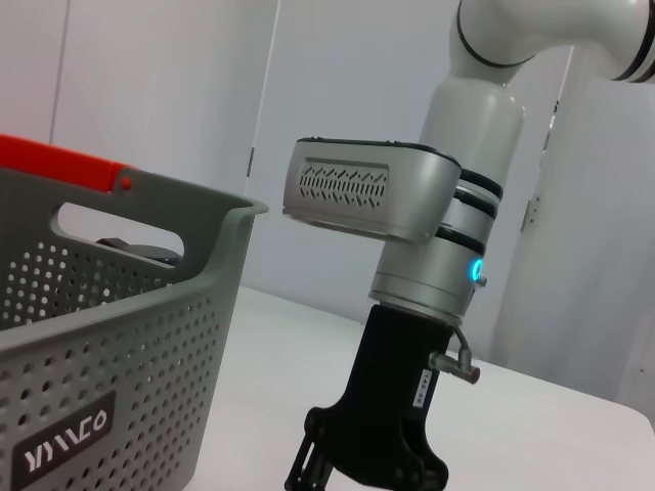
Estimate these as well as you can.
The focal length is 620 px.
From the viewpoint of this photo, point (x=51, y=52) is 53 centimetres away.
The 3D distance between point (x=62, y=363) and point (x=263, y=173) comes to 67 centimetres.
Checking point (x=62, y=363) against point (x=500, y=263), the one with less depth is point (x=62, y=363).
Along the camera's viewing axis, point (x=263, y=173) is 89 centimetres out.
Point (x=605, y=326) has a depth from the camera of 86 centimetres.
